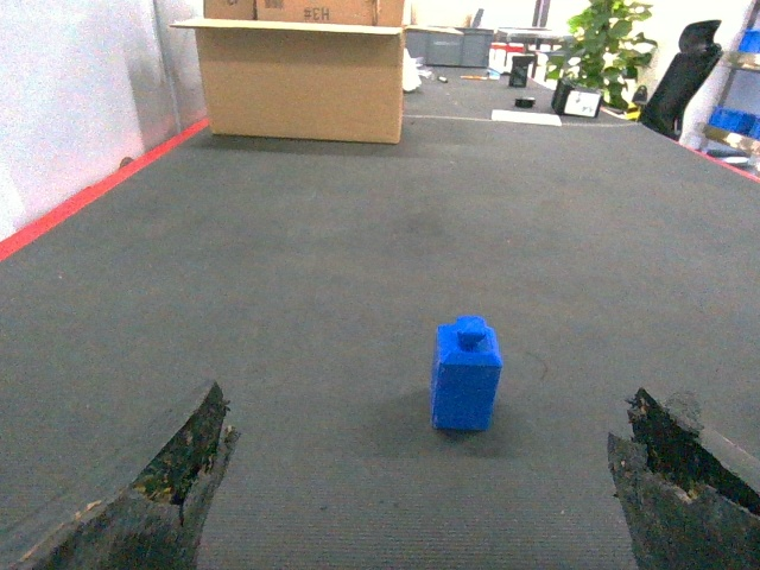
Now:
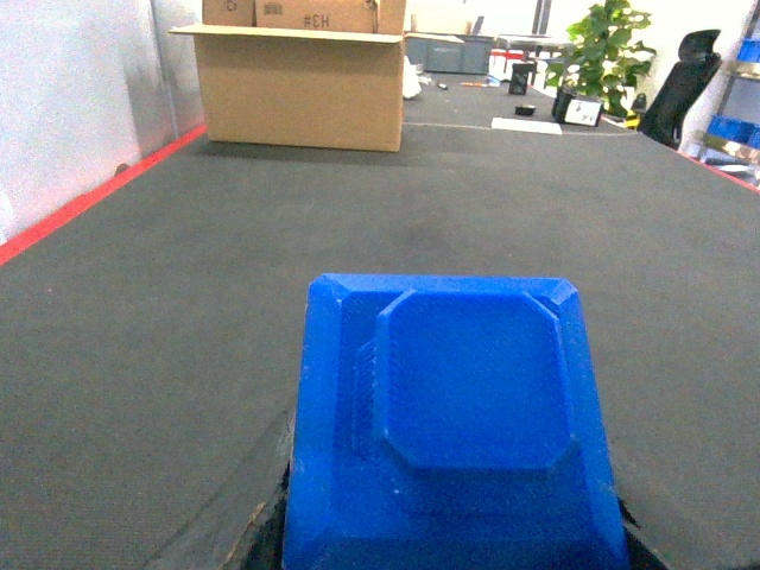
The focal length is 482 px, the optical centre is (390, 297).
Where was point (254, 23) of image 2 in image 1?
[255, 16]
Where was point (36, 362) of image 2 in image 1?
[49, 345]
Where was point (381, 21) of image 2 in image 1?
[381, 14]
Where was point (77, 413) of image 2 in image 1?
[91, 391]
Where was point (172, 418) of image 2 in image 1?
[182, 395]
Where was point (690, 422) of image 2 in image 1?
[682, 397]
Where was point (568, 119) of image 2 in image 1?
[567, 110]
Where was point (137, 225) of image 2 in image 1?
[142, 215]
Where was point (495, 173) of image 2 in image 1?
[495, 164]
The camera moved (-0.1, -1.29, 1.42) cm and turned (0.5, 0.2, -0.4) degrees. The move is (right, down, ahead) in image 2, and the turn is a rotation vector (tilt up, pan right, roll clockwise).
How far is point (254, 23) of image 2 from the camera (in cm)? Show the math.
In image 1: (255, 16)
Lens distortion: small
With the camera's turn undone = (255, 16) rotated by (-0.5, -0.2, 0.4) degrees = (256, 20)
Disparity in y = 20 - 23 = -3 px, too small to triangulate
Estimated depth ≈ 105.2 cm
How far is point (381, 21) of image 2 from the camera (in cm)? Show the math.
In image 1: (381, 14)
Lens distortion: small
With the camera's turn undone = (381, 14) rotated by (-0.5, -0.2, 0.4) degrees = (381, 20)
Disparity in y = 20 - 21 = -1 px, too small to triangulate
Estimated depth ≈ 102.6 cm
